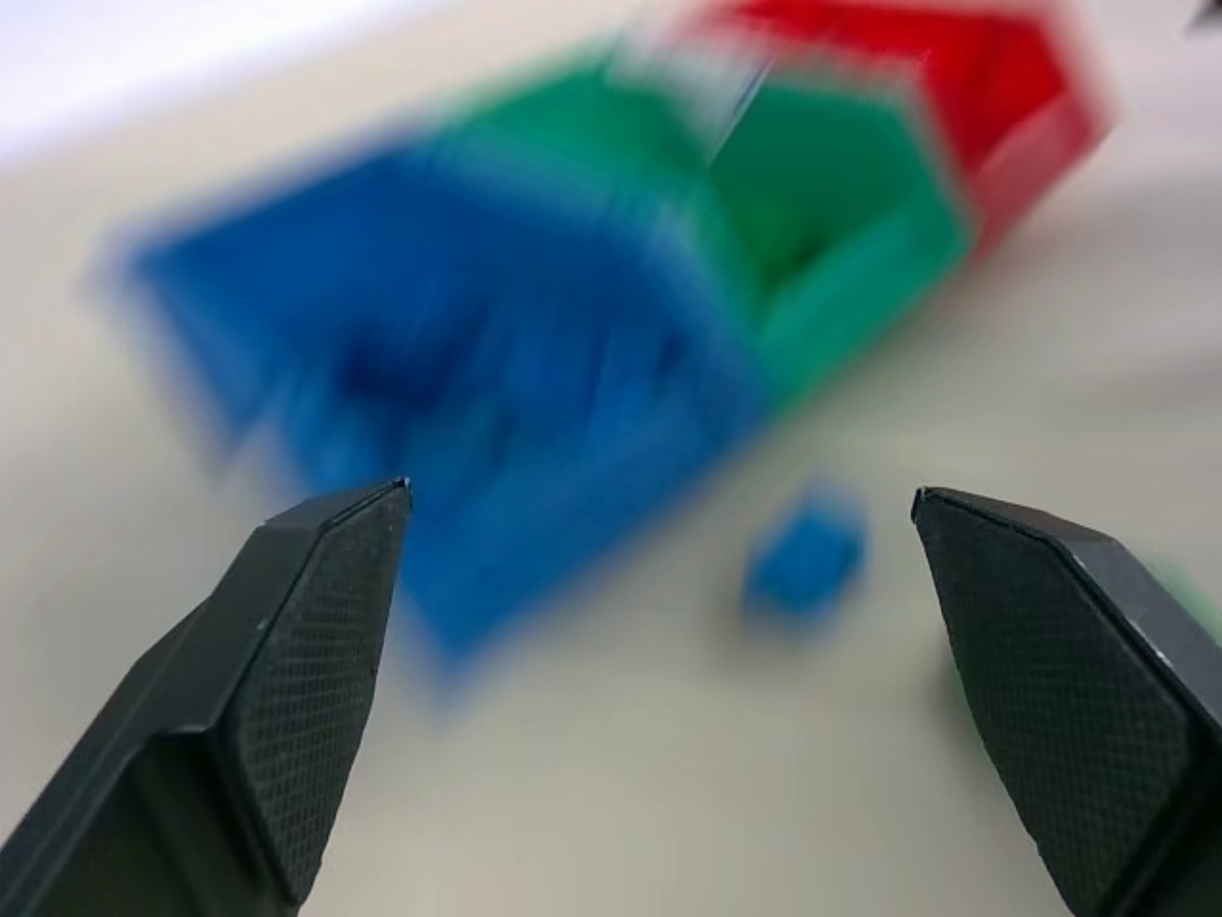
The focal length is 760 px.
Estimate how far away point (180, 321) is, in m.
0.218
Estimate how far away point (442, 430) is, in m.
0.258
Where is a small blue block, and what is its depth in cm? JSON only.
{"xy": [799, 574], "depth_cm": 20.4}
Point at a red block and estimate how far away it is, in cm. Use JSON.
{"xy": [1028, 113], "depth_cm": 32.3}
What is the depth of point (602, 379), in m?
0.233
